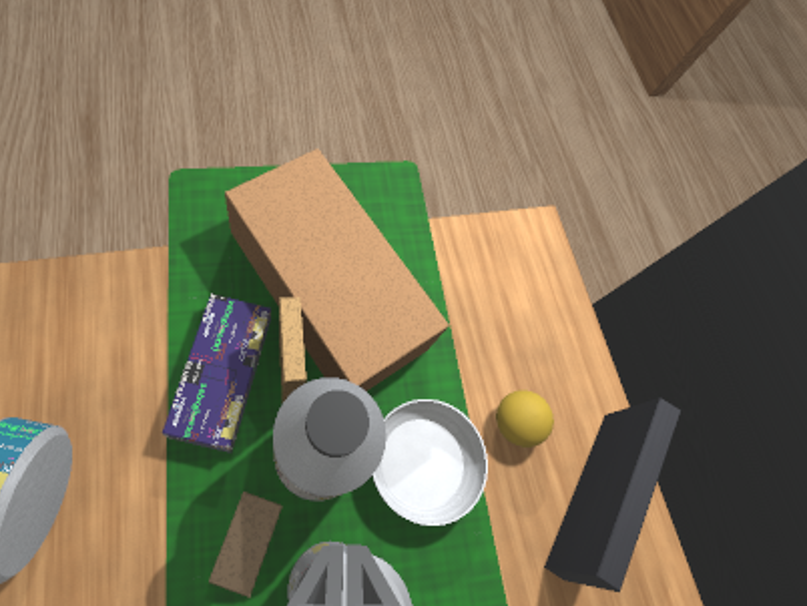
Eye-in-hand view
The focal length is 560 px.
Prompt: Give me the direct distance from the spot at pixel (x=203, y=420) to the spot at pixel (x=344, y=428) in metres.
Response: 0.15

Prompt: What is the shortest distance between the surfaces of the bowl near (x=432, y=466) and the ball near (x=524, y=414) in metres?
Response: 0.02

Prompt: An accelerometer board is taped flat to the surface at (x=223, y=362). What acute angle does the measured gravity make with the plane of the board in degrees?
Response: 90

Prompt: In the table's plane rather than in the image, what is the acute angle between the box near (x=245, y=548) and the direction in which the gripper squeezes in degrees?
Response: 72

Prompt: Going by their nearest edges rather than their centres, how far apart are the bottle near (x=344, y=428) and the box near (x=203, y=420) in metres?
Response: 0.03

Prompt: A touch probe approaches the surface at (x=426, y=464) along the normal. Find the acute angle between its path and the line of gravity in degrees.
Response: 0

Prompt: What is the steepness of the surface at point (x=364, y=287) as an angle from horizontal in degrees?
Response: 0

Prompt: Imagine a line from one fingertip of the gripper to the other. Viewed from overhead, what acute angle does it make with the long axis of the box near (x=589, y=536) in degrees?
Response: 58

